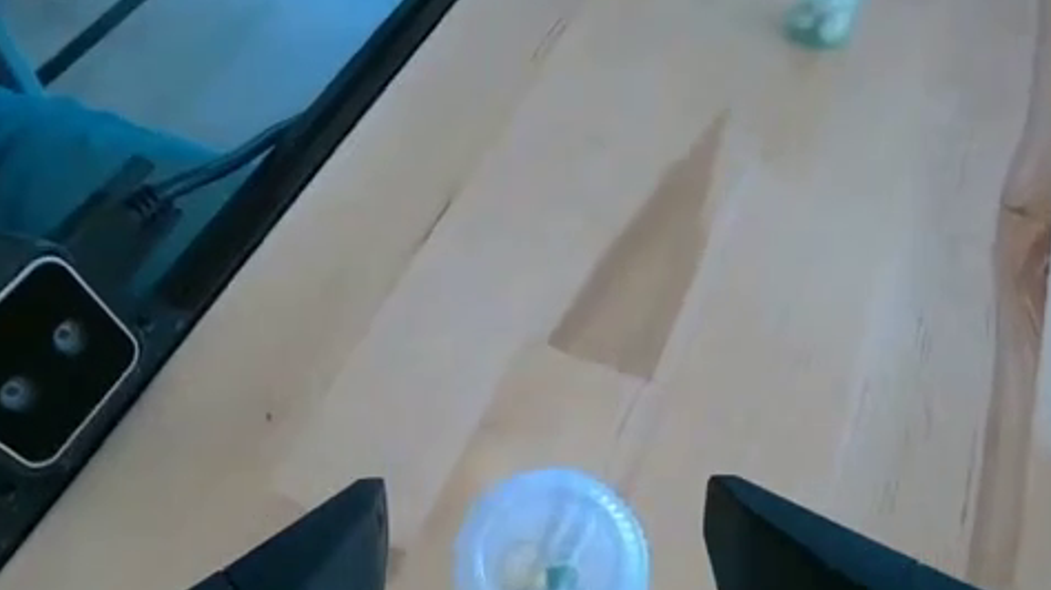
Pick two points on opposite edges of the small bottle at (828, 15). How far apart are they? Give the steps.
Real span ≈ 2.3 cm
Opposite edges: (788, 15), (856, 15)
Apparent span = 856 - 788 = 68 px
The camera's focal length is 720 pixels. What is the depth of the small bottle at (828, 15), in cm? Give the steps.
Depth = focal length × real span / apparent span = 720 × 2.3 / 68 = 24.4 cm
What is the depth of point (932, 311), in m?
0.201
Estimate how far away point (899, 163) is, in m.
0.231
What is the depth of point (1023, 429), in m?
0.181
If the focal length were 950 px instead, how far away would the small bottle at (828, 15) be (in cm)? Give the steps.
Depth = focal length × real span / apparent span = 950 × 2.3 / 68 = 32.1 cm
